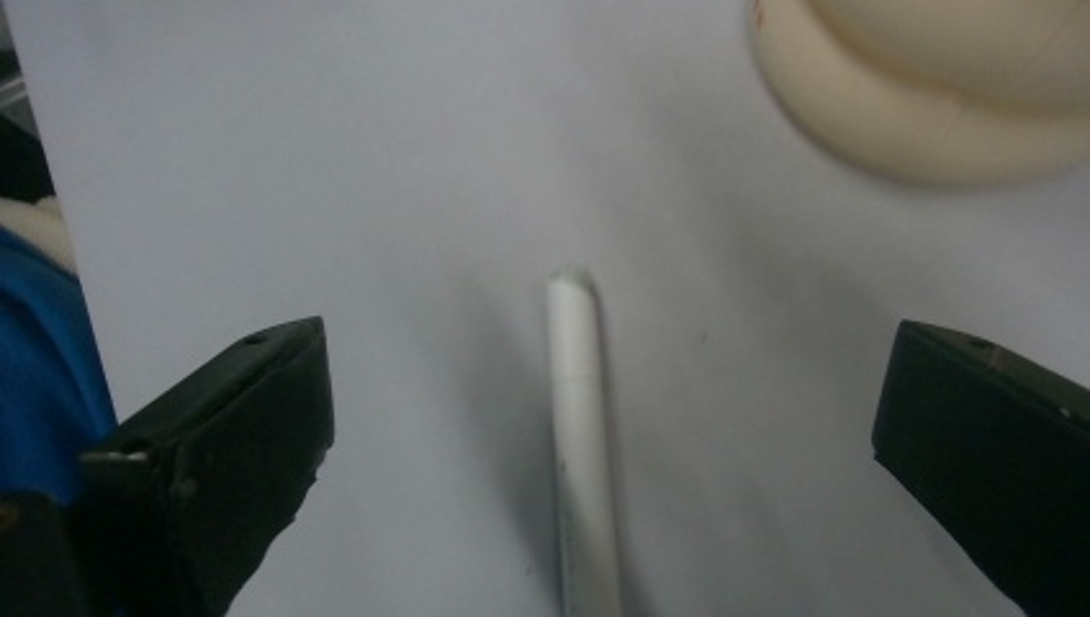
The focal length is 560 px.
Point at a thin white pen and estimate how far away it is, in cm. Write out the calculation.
Position in the image: (582, 425)
Edges: (557, 447), (608, 443)
Span in pixels = √((608 − 557)² + (447 − 443)²) = 51 px
Real span ≈ 1.2 cm
Depth = focal length × real span / span in pixels = 560 × 1.2 / 51 = 13.2 cm
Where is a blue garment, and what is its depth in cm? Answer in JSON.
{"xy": [44, 374], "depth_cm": 17.9}
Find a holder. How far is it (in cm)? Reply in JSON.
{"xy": [939, 91], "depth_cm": 11.6}
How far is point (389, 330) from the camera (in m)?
0.155
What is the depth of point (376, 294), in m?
0.159
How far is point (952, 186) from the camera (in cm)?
14.8
